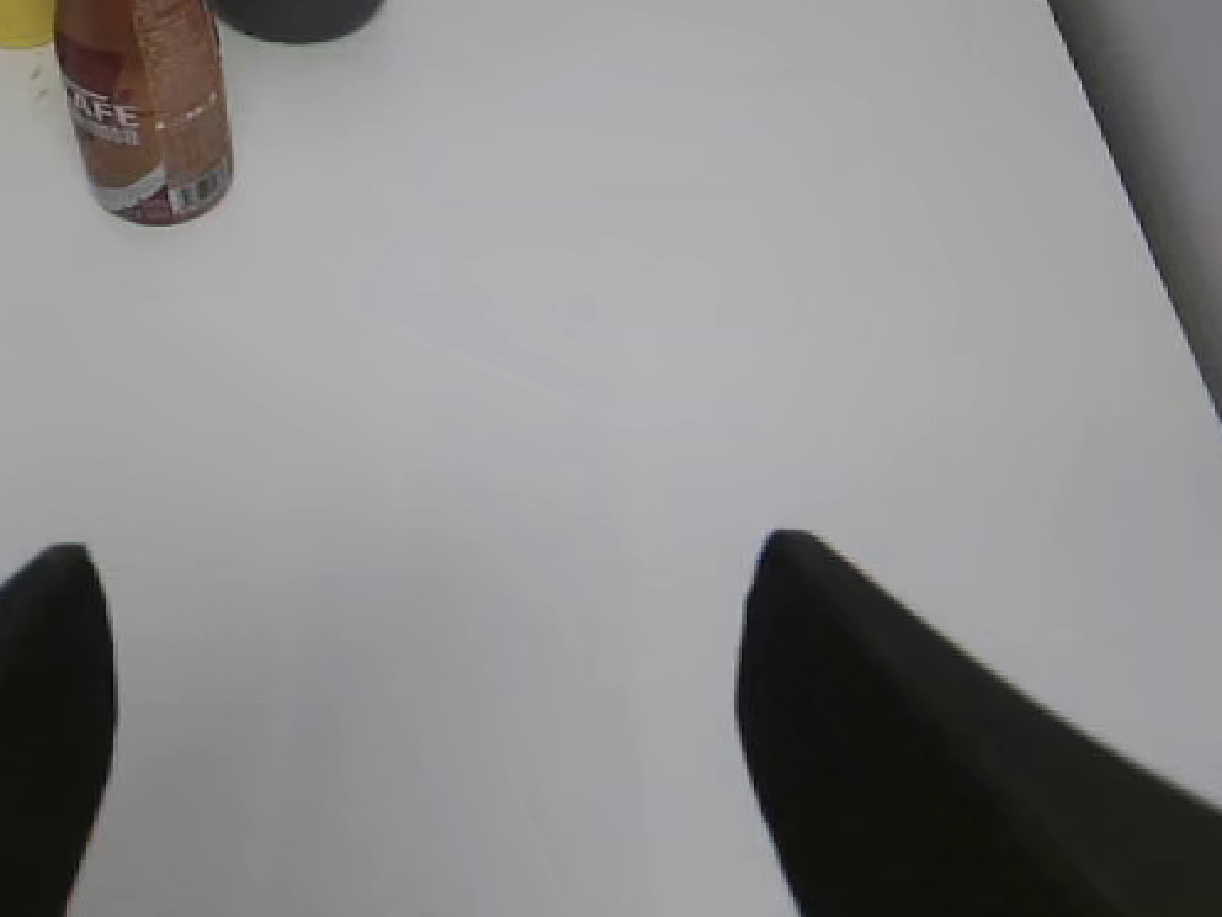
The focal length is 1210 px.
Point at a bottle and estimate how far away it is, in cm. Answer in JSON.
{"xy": [136, 30], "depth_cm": 39.3}
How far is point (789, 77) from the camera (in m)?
0.528
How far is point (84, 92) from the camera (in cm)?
41.5
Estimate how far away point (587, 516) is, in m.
0.391
